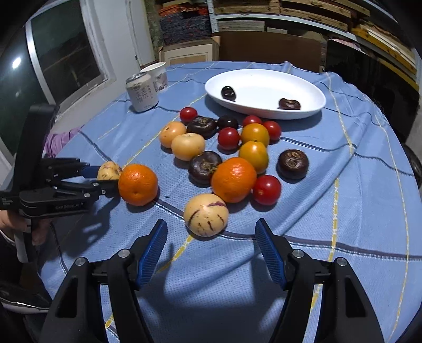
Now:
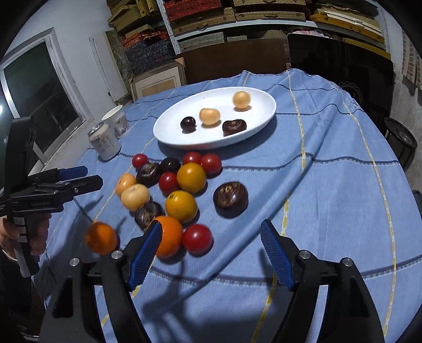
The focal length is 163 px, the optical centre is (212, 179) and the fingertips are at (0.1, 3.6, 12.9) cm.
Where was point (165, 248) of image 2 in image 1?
[237, 190]
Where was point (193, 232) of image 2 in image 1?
[266, 182]
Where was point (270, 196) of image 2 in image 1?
[328, 170]
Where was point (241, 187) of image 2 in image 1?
[305, 157]
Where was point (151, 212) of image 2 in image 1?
[212, 161]
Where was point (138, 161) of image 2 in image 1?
[188, 114]
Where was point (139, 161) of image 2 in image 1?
[188, 114]
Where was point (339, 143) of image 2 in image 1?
[372, 145]
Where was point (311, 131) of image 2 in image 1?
[352, 129]
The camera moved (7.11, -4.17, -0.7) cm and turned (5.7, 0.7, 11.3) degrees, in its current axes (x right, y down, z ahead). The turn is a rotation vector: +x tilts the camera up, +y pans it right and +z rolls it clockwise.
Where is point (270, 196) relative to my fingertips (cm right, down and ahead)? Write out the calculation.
In image 1: (328, 170)
Lens distortion: too large to triangulate
Depth by eye ≈ 17.0 cm
Right of the camera ≈ 6.4 cm
Down from the camera ≈ 1.9 cm
From the fingertips = (right, down, depth) − fingertips = (6.4, 1.9, 17.0) − (0.1, 3.6, 12.9) = (6.3, -1.7, 4.1) cm
Would the fingertips close on that exact spot? no
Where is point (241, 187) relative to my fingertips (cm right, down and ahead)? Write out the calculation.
In image 1: (305, 157)
Lens distortion: too large to triangulate
Depth by eye ≈ 18.2 cm
Right of the camera ≈ 3.4 cm
Down from the camera ≈ 0.9 cm
From the fingertips = (right, down, depth) − fingertips = (3.4, 0.9, 18.2) − (0.1, 3.6, 12.9) = (3.3, -2.7, 5.3) cm
Would the fingertips close on that exact spot? no
